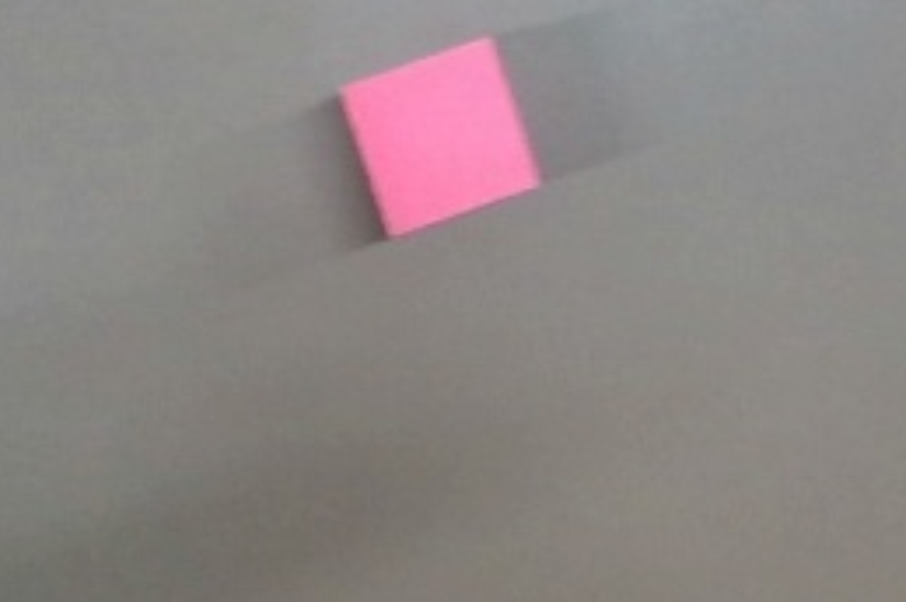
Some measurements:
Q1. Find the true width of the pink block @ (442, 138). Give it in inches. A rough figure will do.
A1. roughly 2 in

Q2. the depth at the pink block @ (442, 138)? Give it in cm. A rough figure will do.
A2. roughly 51 cm

